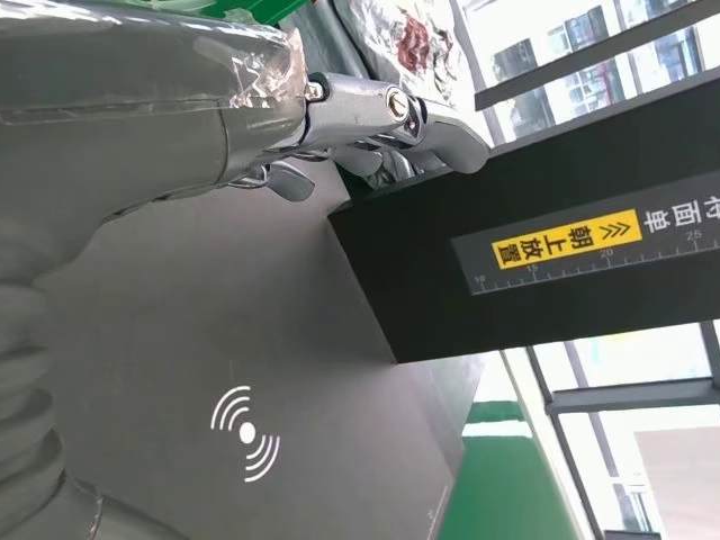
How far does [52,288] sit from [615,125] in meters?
0.317

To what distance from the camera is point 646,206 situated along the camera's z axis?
302 mm

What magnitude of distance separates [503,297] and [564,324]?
0.159ft

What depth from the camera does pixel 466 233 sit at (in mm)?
363

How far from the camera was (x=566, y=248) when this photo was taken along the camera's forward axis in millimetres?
335

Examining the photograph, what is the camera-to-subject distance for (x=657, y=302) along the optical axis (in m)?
0.325

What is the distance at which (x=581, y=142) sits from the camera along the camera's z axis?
302mm

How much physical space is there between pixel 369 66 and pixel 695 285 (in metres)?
0.337

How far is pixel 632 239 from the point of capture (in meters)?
0.314

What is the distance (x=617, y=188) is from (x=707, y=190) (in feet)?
0.160

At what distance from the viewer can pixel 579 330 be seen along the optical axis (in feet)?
1.174

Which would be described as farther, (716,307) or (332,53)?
(332,53)

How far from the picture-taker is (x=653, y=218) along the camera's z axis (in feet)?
0.995

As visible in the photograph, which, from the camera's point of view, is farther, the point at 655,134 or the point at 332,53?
the point at 332,53

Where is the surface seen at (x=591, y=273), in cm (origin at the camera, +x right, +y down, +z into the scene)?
(16.2, 0.3, 33.6)

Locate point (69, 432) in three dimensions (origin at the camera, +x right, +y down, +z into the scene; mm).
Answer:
(-127, 71, 210)

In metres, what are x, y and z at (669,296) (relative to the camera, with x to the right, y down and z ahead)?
(0.208, 0.018, 0.320)

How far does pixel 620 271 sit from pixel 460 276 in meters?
0.112

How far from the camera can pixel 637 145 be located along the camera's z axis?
29.0 centimetres

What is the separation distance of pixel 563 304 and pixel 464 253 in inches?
3.20
